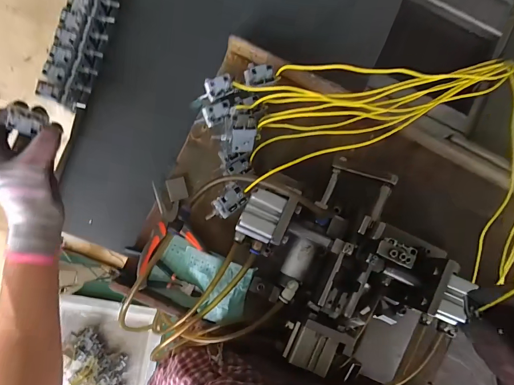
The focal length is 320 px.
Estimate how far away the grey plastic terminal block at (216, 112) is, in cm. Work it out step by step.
Opposite edges: (204, 122), (230, 105)
True size ≈ 4.2 cm
Size in the image = √((230 − 204)² + (122 − 105)²) = 31 px
Distance = focal length × true size / size in the image = 320 × 4.2 / 31 = 43.4 cm
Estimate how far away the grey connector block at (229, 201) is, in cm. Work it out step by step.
Opposite edges: (238, 183), (206, 219)
True size ≈ 5.7 cm
Size in the image = √((238 − 206)² + (219 − 183)²) = 48 px
Distance = focal length × true size / size in the image = 320 × 5.7 / 48 = 38.0 cm
